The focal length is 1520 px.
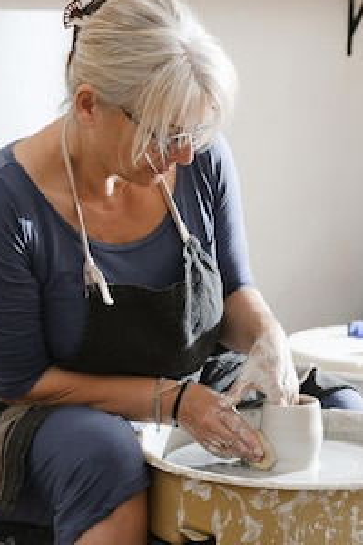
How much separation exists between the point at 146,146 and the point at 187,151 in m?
0.07

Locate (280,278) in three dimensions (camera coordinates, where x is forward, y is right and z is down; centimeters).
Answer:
(368, 24, 2)

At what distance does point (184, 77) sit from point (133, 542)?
2.13ft

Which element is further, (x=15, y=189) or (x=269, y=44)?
(x=269, y=44)

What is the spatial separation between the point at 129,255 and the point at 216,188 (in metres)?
0.23

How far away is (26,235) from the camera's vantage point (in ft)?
7.37

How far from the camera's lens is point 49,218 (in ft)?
7.48

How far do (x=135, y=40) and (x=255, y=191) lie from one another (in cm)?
145

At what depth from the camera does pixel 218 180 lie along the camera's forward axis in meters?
2.49

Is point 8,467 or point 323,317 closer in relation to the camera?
point 8,467

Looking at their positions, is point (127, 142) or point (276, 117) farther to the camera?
point (276, 117)

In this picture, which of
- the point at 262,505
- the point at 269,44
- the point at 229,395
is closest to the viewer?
the point at 262,505

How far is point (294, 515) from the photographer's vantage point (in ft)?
6.09

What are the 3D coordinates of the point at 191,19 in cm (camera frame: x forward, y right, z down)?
(221, 1, -37)

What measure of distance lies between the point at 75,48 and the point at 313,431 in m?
0.66

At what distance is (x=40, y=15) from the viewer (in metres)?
3.05

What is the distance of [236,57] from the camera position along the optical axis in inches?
137

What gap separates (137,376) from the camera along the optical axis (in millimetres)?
2304

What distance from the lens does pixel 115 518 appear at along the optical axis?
205 centimetres

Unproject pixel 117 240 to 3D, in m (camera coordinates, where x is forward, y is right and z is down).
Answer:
(2.35, -0.10, -0.05)

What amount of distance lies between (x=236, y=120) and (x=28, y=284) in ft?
4.48

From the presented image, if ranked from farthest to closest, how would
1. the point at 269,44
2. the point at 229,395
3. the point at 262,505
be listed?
the point at 269,44
the point at 229,395
the point at 262,505

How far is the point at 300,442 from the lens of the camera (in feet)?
6.78
